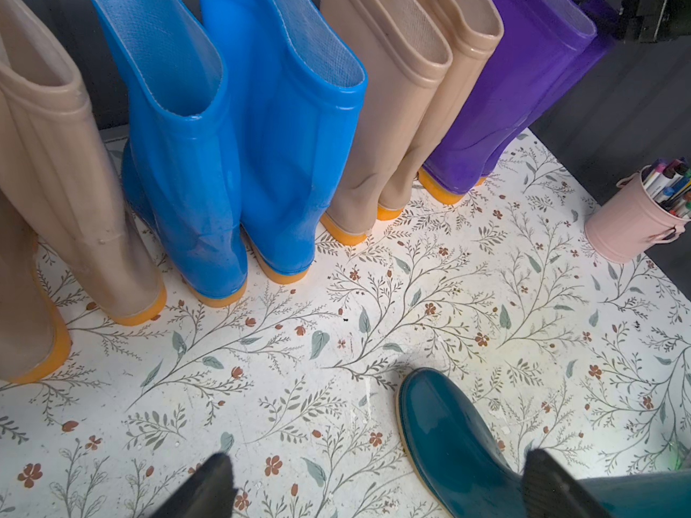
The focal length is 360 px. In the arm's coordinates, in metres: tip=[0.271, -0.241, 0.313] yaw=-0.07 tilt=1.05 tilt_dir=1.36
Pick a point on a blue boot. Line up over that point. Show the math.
Blue boot: at (180, 173)
Where the gripper would land: (303, 496)
Error right in the picture ≈ -0.102 m
Error up in the picture ≈ 0.150 m
Picture right, in the arm's axes = (cos(yaw), sin(yaw)) = (cos(-0.07), sin(-0.07)) = (0.998, -0.070)
Picture up, in the arm's axes = (-sin(yaw), cos(yaw)) = (0.070, 0.998)
Move = error right × picture right + error up × picture up = -0.102 × (0.998, -0.070) + 0.150 × (0.070, 0.998) = (-0.091, 0.157) m
New position = tip + move = (0.271, -0.241) + (-0.091, 0.157) = (0.180, -0.084) m
Distance to move = √((-0.091)² + 0.157²) = 0.181 m
Already lined up (within 0.02 m)? 0.181 ≥ 0.02, so no
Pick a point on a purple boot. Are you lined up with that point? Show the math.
Purple boot: at (549, 32)
Where the gripper would land: (303, 496)
Error right in the picture ≈ 0.178 m
Error up in the picture ≈ 0.345 m
Picture right, in the arm's axes = (cos(yaw), sin(yaw)) = (cos(-0.07), sin(-0.07)) = (0.998, -0.070)
Picture up, in the arm's axes = (-sin(yaw), cos(yaw)) = (0.070, 0.998)
Move = error right × picture right + error up × picture up = 0.178 × (0.998, -0.070) + 0.345 × (0.070, 0.998) = (0.202, 0.332) m
New position = tip + move = (0.271, -0.241) + (0.202, 0.332) = (0.473, 0.091) m
Distance to move = √(0.202² + 0.332²) = 0.389 m
Lined up (within 0.02 m)? 0.389 ≥ 0.02, so no
